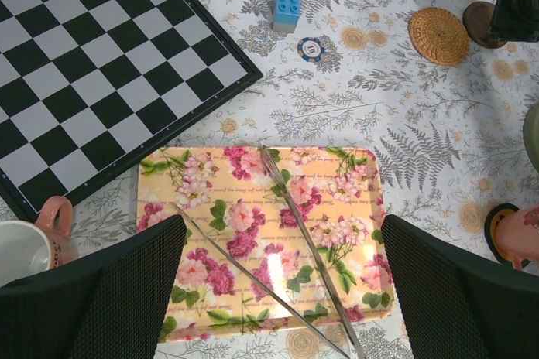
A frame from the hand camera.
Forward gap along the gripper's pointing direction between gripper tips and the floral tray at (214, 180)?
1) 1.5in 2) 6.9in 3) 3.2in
2)

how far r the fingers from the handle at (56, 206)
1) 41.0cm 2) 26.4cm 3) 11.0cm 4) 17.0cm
2)

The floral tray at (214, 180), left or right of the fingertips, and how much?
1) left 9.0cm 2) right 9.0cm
1)

